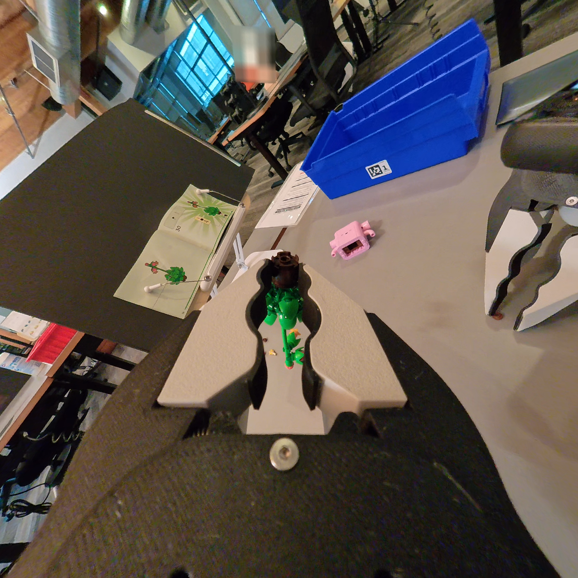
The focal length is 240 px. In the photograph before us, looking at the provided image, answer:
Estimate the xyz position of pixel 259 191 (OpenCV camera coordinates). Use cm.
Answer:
(-39.2, -129.2, 320.8)

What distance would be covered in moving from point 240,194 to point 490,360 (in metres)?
0.504

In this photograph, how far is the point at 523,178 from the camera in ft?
0.613

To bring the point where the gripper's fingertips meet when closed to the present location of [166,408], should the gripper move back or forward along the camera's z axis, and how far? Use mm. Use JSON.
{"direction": "back", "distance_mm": 90}

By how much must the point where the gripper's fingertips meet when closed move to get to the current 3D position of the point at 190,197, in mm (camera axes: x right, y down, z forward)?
(-190, -163, 316)

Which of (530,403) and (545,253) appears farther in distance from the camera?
(545,253)

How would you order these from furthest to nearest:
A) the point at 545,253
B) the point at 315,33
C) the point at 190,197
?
the point at 315,33 → the point at 190,197 → the point at 545,253

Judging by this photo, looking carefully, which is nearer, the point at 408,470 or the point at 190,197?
the point at 408,470

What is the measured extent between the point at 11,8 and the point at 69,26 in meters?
1.051

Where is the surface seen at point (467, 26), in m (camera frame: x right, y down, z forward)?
(0.290, -0.426, 0.392)

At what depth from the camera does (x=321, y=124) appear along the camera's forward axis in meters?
3.000

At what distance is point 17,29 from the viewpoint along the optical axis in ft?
11.495

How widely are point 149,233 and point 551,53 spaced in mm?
703

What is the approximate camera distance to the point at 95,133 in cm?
43.4

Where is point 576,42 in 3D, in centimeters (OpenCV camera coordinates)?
(42.6, -36.5, 35.9)

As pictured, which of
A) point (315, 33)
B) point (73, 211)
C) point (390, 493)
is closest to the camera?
point (390, 493)

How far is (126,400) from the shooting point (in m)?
0.064

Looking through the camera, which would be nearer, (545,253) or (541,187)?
(541,187)

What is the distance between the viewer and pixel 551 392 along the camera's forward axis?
193 millimetres

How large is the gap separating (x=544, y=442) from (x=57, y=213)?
24.02 inches

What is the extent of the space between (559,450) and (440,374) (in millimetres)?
88

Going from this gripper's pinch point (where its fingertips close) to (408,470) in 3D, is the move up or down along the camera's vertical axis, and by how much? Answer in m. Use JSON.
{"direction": "down", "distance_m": 0.050}

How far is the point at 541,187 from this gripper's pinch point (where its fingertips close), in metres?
0.198

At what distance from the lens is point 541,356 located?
0.208m

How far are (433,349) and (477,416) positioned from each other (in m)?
0.069

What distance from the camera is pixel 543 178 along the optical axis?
17.7 cm

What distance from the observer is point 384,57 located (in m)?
2.869
